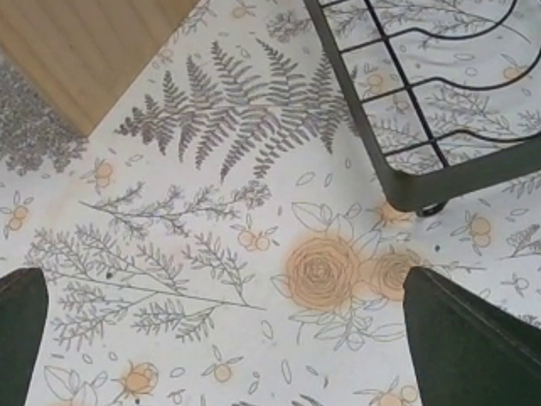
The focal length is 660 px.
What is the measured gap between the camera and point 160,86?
0.433 meters

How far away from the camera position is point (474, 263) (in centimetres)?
35.9

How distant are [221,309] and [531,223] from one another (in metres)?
0.174

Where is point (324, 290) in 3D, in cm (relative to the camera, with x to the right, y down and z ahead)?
(2.9, 4.8, 36.7)

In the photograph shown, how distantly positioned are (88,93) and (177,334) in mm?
158

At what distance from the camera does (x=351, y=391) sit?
0.345 m

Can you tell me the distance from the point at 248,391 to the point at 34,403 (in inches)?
4.91

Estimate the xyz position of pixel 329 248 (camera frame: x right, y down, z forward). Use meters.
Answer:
(0.033, 0.025, 0.375)

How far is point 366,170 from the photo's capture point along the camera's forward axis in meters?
0.388

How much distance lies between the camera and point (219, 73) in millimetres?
429

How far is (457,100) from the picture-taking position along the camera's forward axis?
393mm

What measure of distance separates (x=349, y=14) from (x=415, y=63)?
54 mm

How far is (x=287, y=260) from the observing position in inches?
14.82

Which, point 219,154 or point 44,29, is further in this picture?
point 219,154

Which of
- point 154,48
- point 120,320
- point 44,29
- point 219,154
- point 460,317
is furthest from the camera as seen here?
point 154,48

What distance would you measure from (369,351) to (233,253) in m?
0.094

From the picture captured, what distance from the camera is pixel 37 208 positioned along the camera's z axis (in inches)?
16.35

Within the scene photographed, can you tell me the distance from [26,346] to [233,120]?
0.966ft

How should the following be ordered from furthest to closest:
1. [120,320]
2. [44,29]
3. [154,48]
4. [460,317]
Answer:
[154,48], [120,320], [44,29], [460,317]

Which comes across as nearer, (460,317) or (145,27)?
(460,317)

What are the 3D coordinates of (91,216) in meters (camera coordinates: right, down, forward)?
(-0.111, 0.008, 0.407)

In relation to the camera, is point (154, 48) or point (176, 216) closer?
point (176, 216)

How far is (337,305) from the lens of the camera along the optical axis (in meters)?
0.362
